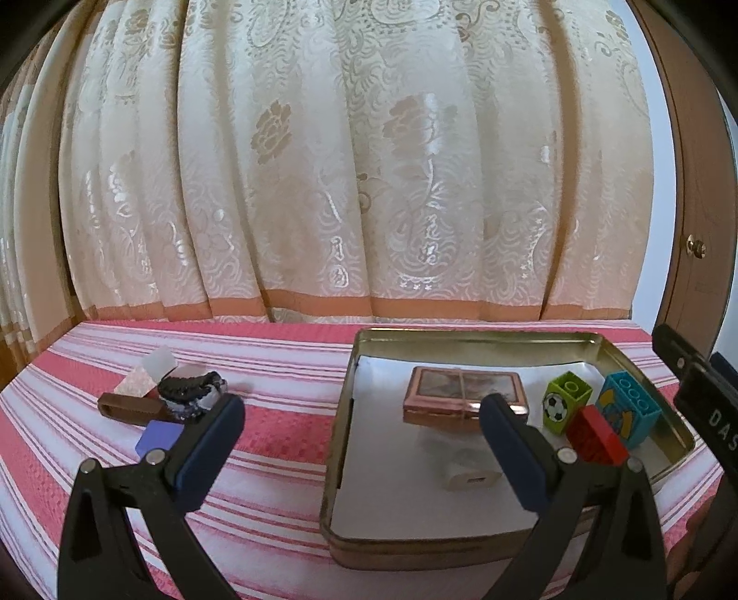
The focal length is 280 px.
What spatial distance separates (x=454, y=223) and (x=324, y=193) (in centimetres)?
16.5

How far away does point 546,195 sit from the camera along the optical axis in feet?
0.961

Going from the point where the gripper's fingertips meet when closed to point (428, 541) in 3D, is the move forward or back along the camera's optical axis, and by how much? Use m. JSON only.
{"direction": "back", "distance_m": 0.042}

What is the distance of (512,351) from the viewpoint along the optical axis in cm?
26.9

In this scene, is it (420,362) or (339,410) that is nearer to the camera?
(339,410)

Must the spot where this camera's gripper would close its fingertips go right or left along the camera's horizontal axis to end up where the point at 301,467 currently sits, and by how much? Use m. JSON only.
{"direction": "left", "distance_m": 0.043}

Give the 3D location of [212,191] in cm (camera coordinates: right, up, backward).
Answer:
(-18.8, 15.7, -29.6)

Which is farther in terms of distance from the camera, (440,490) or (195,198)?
(195,198)

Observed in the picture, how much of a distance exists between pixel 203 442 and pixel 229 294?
1.120ft

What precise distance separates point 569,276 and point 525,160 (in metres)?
0.187

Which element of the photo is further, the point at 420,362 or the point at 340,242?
the point at 340,242

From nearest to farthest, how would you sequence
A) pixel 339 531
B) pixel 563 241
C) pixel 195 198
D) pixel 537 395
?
pixel 339 531 < pixel 537 395 < pixel 195 198 < pixel 563 241

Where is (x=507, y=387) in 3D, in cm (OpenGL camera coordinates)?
(9.0, -4.4, -15.4)

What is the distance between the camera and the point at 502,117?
27.1 cm

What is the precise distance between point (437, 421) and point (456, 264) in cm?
25.7

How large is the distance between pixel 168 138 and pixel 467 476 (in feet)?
1.599

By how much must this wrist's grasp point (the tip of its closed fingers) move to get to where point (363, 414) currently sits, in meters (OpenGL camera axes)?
(0.002, -0.048, -0.096)

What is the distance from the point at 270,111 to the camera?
0.282 metres

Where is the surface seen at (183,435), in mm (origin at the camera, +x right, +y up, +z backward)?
(-56, -38, -71)

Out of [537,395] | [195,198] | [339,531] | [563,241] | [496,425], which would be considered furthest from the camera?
[563,241]

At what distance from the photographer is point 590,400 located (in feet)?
0.679

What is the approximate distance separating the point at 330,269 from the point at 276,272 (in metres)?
0.084

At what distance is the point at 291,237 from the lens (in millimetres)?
355

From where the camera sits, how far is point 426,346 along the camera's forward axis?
27.4 centimetres

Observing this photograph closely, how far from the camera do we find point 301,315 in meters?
0.406

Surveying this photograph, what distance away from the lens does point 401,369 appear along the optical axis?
27.3cm

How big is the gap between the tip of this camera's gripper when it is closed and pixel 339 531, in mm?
95
